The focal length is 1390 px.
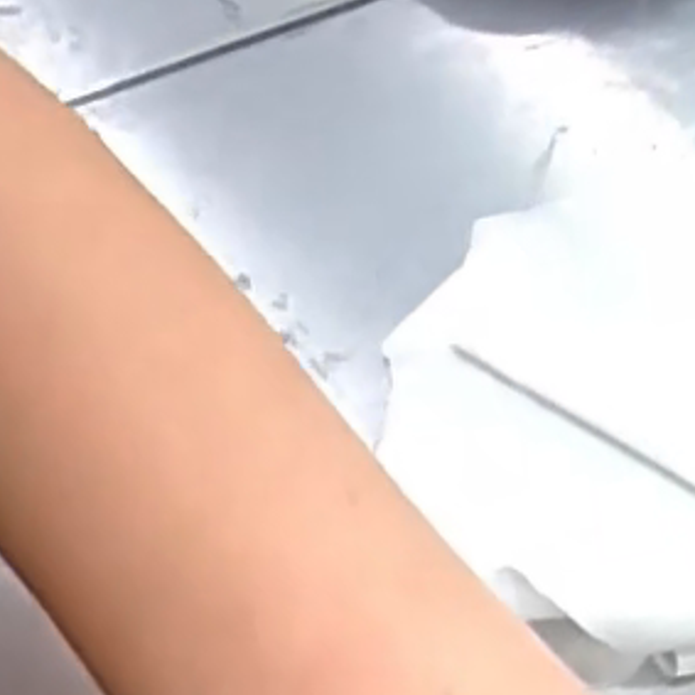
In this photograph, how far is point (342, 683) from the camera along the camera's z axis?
159 millimetres

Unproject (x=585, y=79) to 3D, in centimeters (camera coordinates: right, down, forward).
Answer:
(7.9, -8.9, 45.3)

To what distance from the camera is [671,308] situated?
1.222 ft

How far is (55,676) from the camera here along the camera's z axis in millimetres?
333

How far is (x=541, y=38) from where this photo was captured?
48.7cm

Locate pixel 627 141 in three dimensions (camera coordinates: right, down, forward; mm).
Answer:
(87, -64, 425)

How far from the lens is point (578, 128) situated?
42.9cm

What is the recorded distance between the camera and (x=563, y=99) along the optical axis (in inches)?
17.72

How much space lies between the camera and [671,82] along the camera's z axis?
1.456 feet

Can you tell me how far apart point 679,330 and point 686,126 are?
0.093 m

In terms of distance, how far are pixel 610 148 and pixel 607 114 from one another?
0.75 inches

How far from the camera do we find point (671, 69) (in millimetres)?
449

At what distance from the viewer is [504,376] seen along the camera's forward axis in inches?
14.57

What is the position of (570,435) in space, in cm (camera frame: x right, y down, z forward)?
(5.8, 2.3, 35.7)
